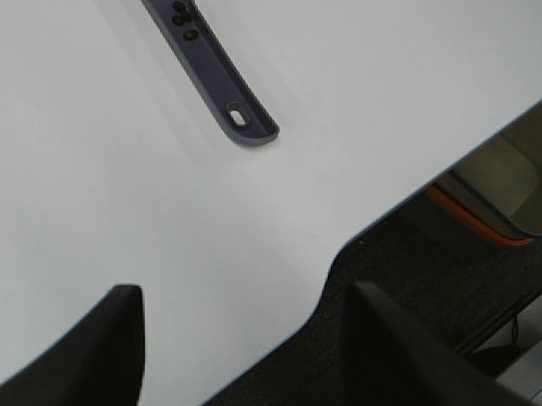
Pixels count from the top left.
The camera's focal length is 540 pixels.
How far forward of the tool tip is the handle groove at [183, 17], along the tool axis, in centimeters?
32.9
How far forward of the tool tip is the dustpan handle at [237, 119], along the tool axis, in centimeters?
27.1
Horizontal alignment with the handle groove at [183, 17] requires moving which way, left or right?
left
